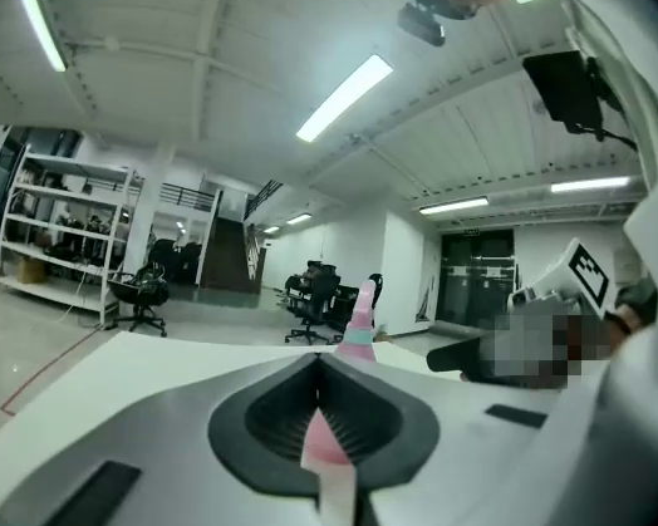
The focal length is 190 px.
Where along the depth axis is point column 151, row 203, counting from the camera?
1.87 m
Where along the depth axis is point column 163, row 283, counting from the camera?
1.65 m
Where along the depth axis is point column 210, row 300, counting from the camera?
2.70 m
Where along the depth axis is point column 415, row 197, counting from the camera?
3.58 m
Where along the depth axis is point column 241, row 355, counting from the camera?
0.38 m
